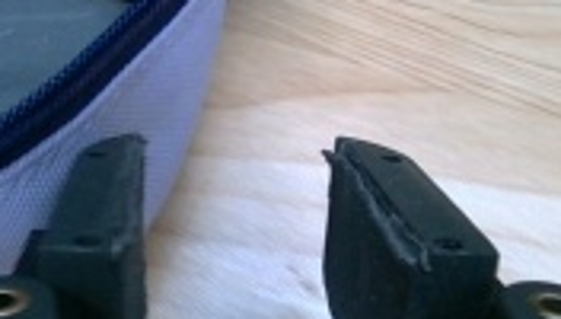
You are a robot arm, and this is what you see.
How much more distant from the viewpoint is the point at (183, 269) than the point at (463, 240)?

50 millimeters

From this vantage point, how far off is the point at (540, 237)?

137 millimeters

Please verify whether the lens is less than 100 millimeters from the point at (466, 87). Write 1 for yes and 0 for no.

0

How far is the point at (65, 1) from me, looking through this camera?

161 millimeters

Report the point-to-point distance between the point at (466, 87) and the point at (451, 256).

89 millimeters

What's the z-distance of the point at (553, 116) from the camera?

154 millimeters

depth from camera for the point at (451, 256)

74 millimeters

